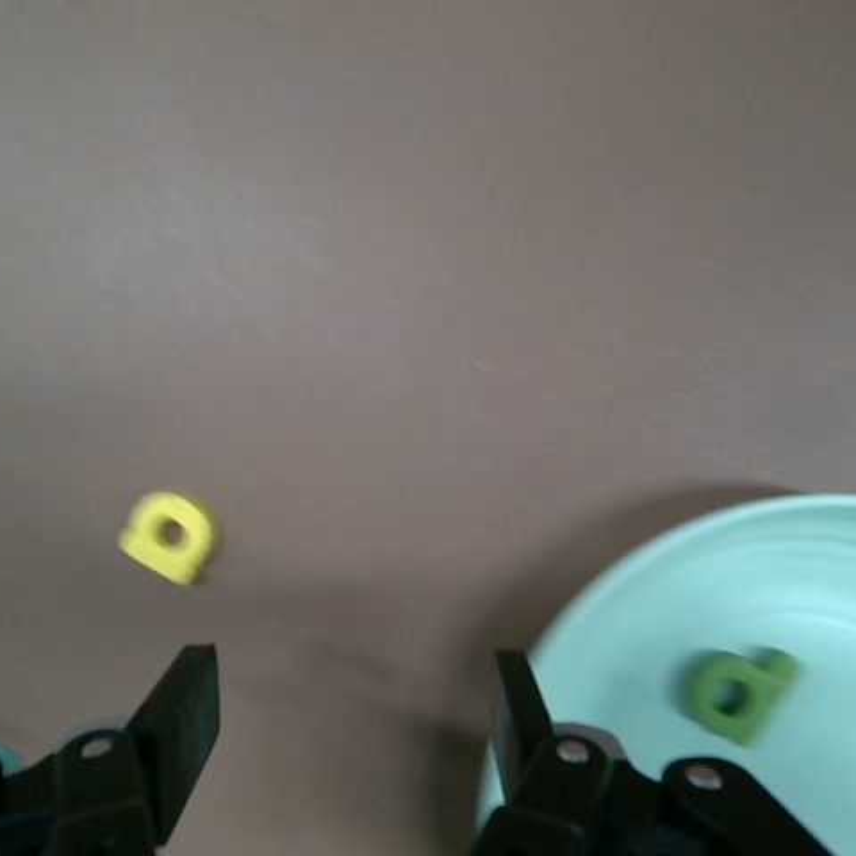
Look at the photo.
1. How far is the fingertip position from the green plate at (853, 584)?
I'd put it at 0.160 meters.
